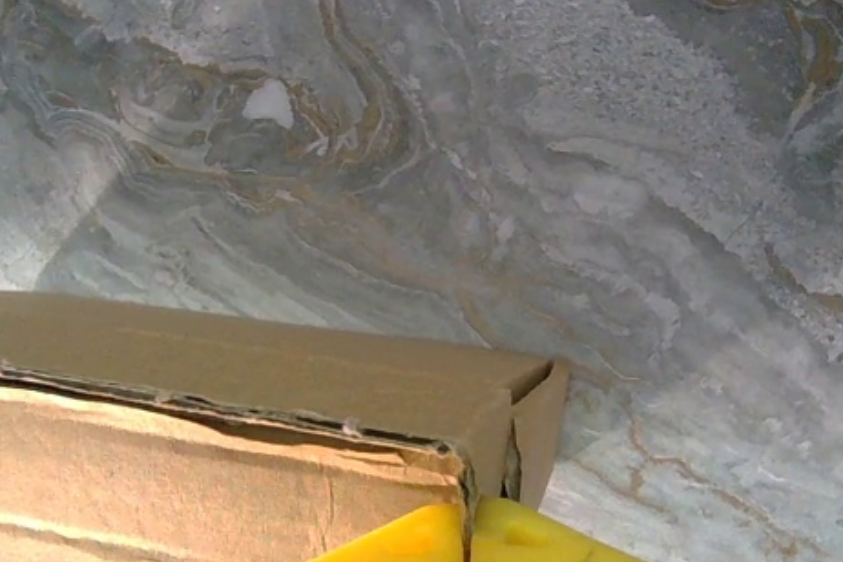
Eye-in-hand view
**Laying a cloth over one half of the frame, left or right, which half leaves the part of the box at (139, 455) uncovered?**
right

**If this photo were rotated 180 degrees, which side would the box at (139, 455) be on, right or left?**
right

